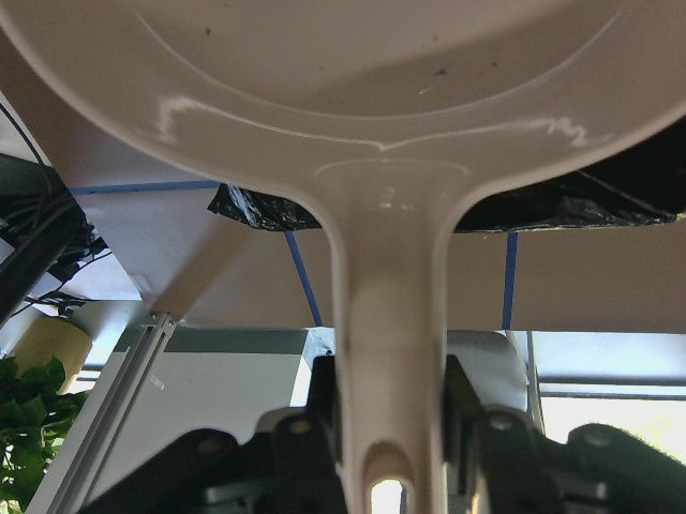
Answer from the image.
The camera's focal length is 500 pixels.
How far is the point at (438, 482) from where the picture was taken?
Its depth is about 13.3 centimeters.
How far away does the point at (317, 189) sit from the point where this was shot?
It's 14.6 centimeters away.
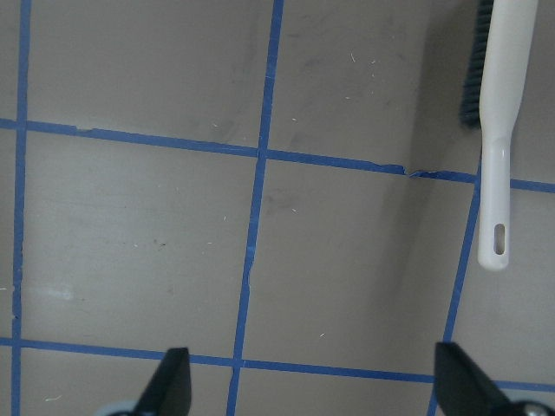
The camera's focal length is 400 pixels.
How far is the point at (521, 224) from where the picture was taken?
Its depth is about 44.5 centimeters.
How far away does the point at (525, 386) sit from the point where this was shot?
It's 48.1 centimeters away.
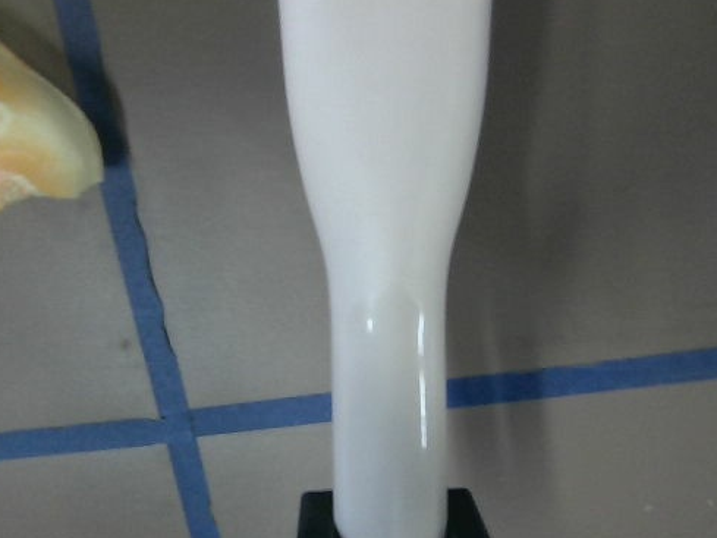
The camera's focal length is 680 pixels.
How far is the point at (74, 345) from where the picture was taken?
Its depth is about 20.3 centimeters.
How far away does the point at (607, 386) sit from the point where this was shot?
It's 20.1 centimeters away.
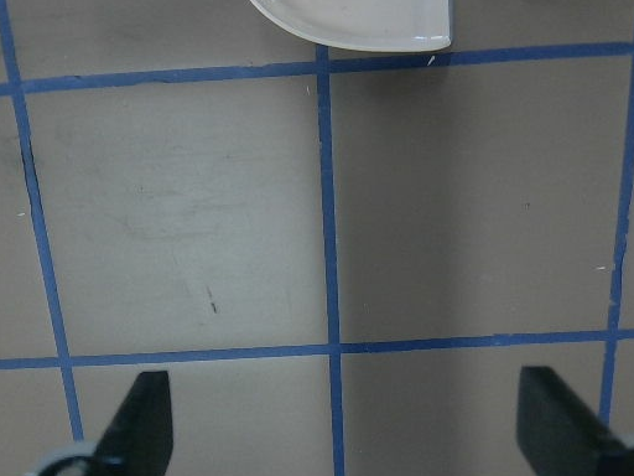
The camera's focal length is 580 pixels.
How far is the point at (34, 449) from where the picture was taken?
Its depth is about 53.1 centimeters.
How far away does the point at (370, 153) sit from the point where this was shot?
It's 45.9 centimeters away.
